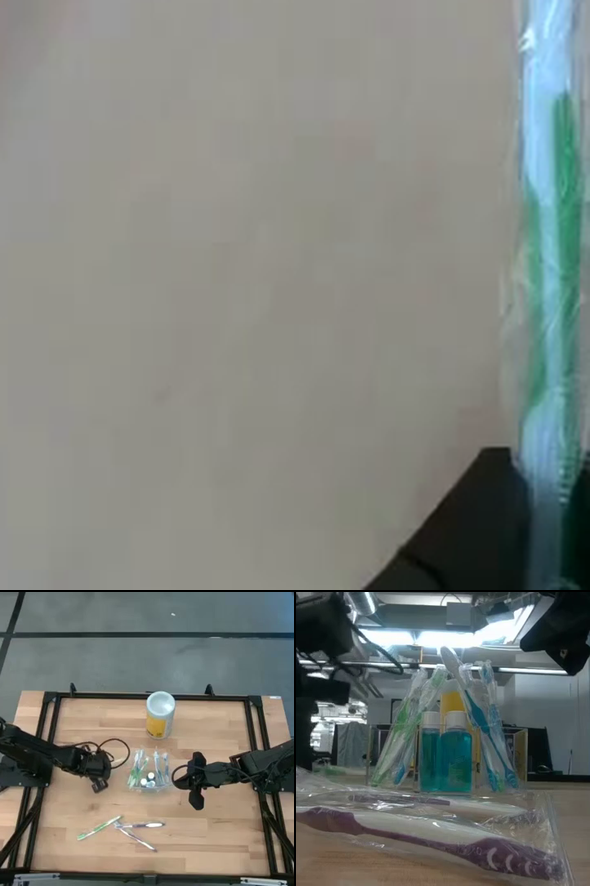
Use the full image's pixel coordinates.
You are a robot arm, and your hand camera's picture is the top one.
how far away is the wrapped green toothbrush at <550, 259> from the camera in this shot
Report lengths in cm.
12.0 cm.
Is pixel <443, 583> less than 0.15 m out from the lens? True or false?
True.
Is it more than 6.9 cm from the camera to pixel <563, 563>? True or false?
True.
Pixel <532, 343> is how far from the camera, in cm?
12.1 cm.
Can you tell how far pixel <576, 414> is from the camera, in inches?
4.6 in.
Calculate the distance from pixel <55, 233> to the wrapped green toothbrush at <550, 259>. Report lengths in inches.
3.2 in.
